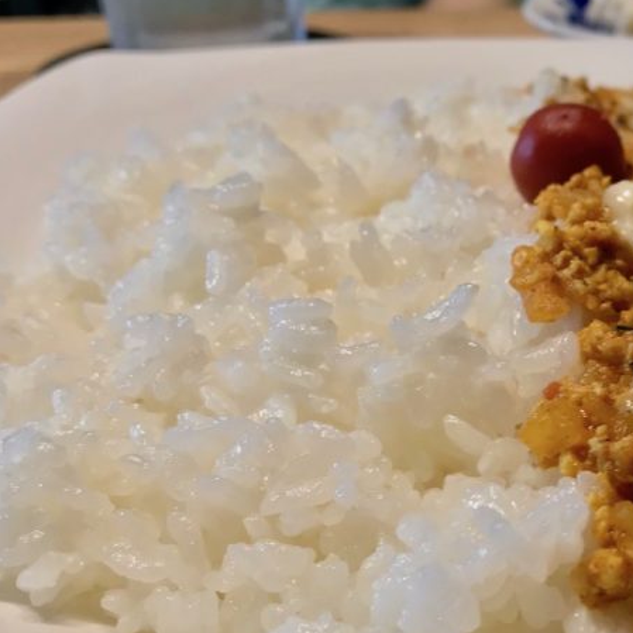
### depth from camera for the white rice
roughly 0.319 m

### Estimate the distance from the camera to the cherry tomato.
roughly 0.376 m

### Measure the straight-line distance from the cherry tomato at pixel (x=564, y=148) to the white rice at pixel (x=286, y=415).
roughly 0.094 m

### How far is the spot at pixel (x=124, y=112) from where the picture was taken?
roughly 0.478 m

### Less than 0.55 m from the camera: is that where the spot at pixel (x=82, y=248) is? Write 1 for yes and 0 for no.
1

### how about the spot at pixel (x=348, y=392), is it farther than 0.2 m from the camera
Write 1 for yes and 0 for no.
1

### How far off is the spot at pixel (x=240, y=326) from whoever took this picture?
roughly 0.345 m

